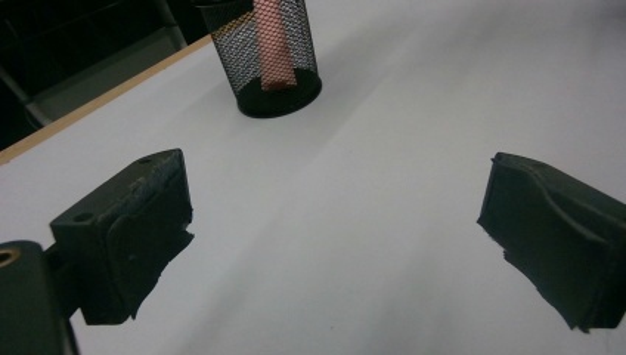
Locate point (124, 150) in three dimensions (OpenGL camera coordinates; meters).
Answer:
(-0.175, 0.026, -0.296)

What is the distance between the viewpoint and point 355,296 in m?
0.150

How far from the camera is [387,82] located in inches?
11.50

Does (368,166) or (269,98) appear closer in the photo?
(368,166)

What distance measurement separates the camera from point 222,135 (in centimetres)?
28.0

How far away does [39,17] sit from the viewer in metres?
1.353

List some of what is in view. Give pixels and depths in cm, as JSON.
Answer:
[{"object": "cup", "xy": [269, 62], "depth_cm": 25.8}]

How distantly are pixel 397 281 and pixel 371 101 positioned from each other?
16.7 cm

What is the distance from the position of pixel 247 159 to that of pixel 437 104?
0.508ft

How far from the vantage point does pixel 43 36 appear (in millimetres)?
1377

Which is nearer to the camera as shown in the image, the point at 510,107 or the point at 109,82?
the point at 510,107

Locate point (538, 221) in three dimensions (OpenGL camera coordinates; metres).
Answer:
(0.050, -0.010, -0.071)

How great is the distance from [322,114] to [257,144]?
6.0 cm

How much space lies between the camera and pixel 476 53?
0.298 m

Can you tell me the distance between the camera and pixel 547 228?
0.225 ft

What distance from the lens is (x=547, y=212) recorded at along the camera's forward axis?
0.068 meters

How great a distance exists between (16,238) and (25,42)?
5.253 feet

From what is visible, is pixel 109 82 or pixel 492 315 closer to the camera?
pixel 492 315
